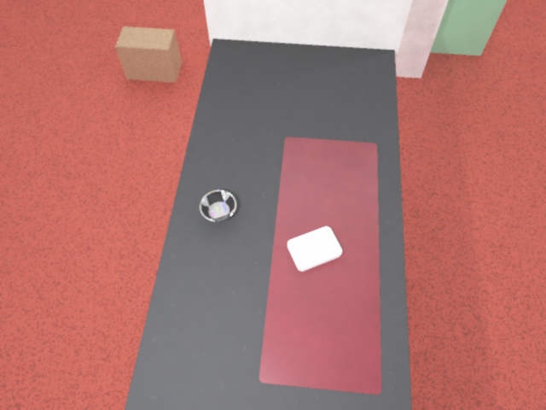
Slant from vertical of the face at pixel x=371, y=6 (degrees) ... 0
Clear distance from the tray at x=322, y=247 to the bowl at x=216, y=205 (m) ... 0.142
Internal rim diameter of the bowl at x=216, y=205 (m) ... 0.080
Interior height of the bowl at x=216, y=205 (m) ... 0.031
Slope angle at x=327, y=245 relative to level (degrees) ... 0
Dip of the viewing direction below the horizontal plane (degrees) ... 59
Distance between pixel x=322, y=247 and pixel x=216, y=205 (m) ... 0.273
